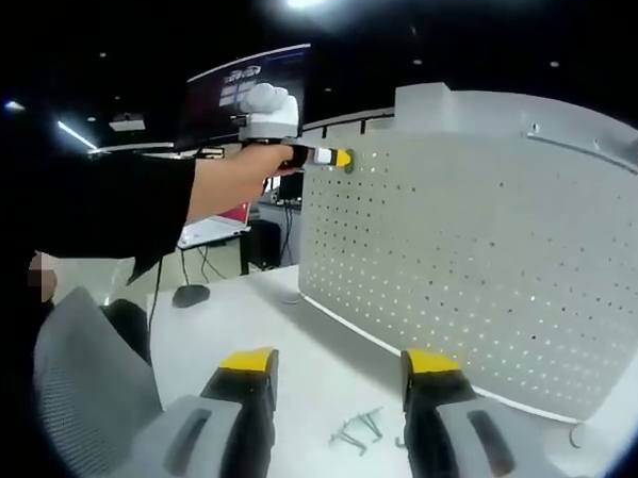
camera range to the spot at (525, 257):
7.3 in.
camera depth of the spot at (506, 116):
63.5 in.
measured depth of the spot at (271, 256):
107.1 in.
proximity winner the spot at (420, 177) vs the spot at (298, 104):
The spot at (420, 177).
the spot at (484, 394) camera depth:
8.4 in.
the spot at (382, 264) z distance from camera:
14.1 in.
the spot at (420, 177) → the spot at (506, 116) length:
107.6 in.
